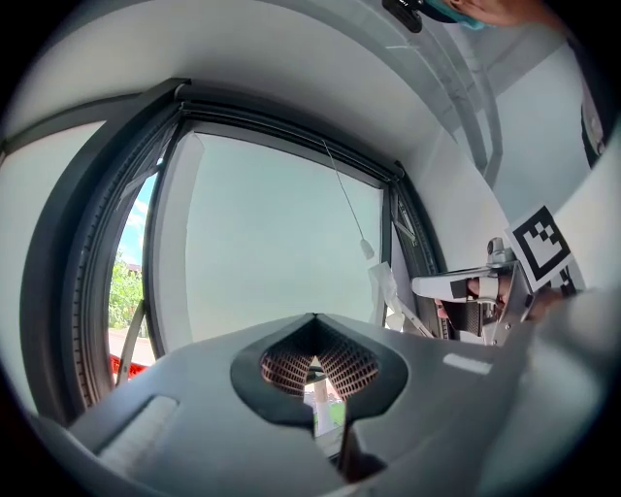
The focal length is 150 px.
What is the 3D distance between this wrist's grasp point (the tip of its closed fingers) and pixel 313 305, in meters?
0.35

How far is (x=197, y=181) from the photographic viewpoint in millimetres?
300

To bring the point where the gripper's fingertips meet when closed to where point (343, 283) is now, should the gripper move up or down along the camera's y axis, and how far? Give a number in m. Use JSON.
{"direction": "down", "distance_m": 0.075}

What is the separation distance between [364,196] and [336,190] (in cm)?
14.3

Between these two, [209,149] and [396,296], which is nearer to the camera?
[209,149]

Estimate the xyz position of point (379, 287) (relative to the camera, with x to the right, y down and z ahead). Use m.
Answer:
(0.270, 0.162, 0.541)

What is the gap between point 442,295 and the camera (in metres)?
0.13

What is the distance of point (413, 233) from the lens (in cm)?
48.1

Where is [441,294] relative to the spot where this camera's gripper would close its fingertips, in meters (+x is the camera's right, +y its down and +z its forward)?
(0.142, 0.001, 0.022)

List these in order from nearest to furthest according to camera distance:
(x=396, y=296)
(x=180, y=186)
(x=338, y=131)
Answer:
(x=180, y=186), (x=338, y=131), (x=396, y=296)

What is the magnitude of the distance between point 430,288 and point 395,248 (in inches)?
18.38

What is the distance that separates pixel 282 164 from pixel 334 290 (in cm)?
44.2

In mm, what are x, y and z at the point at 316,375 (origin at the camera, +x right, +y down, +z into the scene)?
(15, 427, 395)

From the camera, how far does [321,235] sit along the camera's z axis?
466mm

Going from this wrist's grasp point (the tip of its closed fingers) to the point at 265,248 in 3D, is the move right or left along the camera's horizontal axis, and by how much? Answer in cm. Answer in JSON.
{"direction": "left", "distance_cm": 13.4}

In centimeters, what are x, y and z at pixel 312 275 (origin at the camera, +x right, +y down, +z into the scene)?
(0.2, 8.6, 44.3)

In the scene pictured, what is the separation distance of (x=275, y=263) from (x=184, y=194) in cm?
29.7

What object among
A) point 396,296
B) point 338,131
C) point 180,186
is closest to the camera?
point 180,186

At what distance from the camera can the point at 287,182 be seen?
16.58 inches

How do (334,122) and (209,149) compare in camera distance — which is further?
(334,122)

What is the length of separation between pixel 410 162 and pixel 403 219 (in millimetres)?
283

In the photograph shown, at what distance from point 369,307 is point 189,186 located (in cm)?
72.1

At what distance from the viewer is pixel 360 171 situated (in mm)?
497

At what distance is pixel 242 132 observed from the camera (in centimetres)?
32.1

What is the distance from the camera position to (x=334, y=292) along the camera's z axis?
0.48 metres

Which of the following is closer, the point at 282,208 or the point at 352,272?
the point at 282,208

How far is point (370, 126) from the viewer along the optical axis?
0.42 meters
